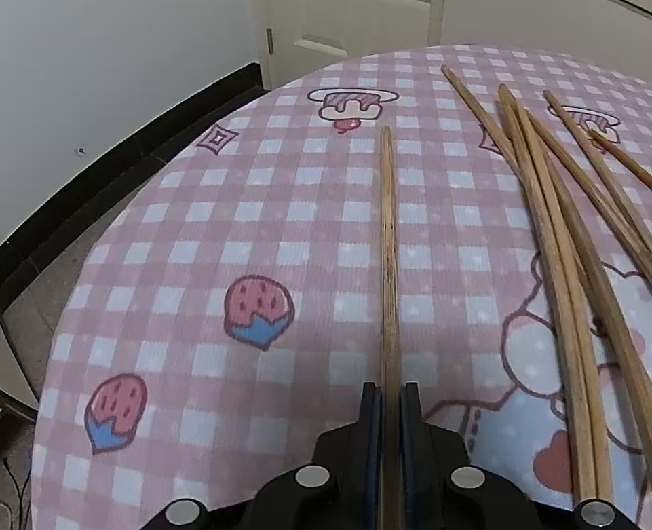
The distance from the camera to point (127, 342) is 14.8 cm.
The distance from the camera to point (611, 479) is 9.6 cm.
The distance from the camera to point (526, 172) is 18.5 cm.
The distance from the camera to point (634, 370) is 11.8 cm.
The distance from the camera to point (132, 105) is 129.0 cm.
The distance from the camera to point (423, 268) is 15.9 cm.
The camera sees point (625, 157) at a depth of 19.3 cm.
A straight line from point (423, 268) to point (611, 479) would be 10.4 cm long.
